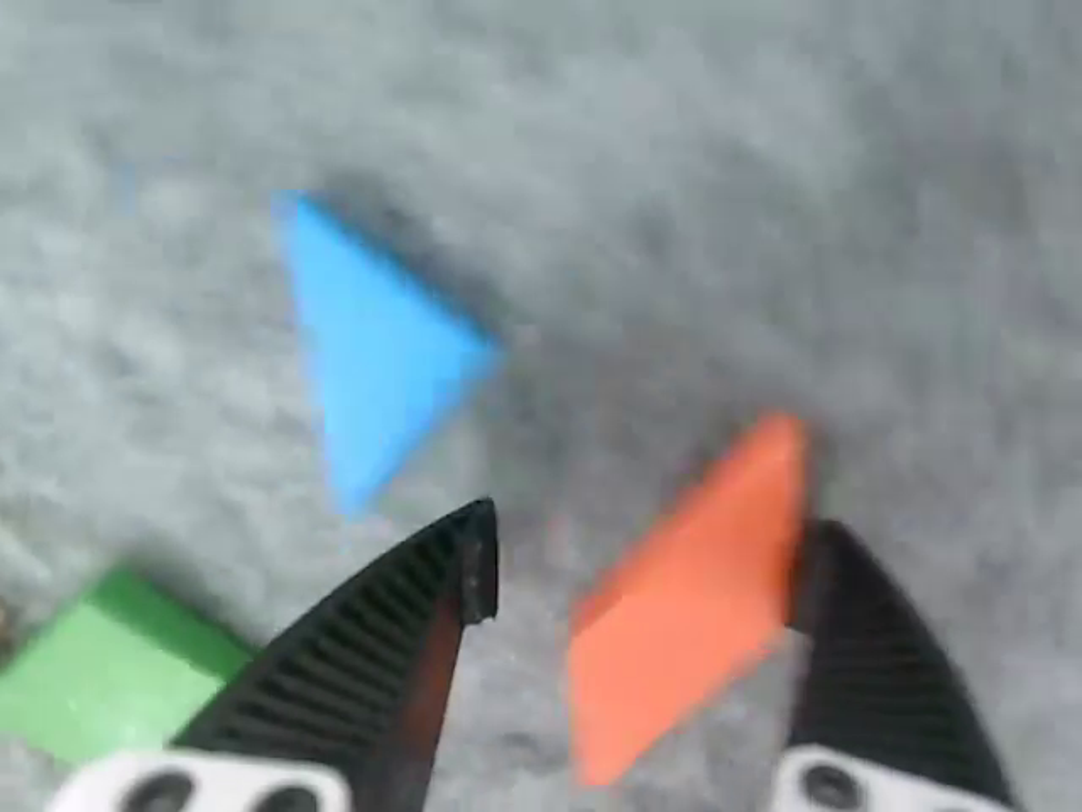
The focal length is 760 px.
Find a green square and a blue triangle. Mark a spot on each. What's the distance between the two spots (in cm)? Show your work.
Green square: at (110, 669), depth ≈ 12.4 cm
Blue triangle: at (381, 356), depth ≈ 10.6 cm
Difference across the image ≈ 6.9 cm
Depth difference = 12.4 - 10.6 = 1.8 cm
Straight-line distance = √(difference across the image² + depth difference²) = √(6.9² + 1.8²) = 7.1 cm
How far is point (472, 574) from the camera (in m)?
0.112
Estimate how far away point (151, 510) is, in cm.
12.5
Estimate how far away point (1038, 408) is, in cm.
11.6
